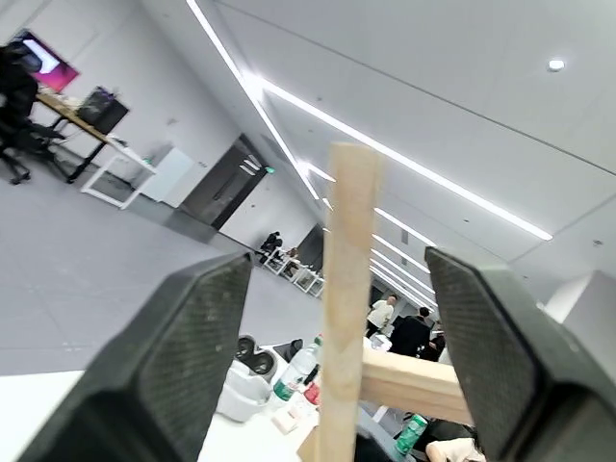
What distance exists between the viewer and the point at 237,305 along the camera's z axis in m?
0.090

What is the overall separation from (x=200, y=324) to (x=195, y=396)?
0.016 m

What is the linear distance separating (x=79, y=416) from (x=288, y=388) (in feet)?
2.852

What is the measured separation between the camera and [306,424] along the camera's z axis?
33.04 inches

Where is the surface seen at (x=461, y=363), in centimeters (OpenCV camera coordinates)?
(3.6, 3.1, 7.8)

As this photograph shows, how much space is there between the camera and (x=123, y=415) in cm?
4.7

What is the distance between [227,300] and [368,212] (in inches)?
1.93

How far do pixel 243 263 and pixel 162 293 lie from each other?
0.104ft

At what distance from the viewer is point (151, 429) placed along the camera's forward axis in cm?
5.2

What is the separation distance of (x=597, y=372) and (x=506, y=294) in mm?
20

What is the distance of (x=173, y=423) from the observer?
2.29 inches

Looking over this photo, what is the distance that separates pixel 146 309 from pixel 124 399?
0.061 feet

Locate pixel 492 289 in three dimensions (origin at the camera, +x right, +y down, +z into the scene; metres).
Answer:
(0.036, 0.009, 0.064)

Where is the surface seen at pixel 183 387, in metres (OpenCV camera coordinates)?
(-0.030, 0.029, 0.061)

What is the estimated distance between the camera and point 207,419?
72 mm

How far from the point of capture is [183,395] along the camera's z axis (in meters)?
0.061

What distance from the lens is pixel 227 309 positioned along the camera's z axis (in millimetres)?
83

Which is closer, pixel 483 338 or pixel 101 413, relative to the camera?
pixel 101 413

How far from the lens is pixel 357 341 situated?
94 mm
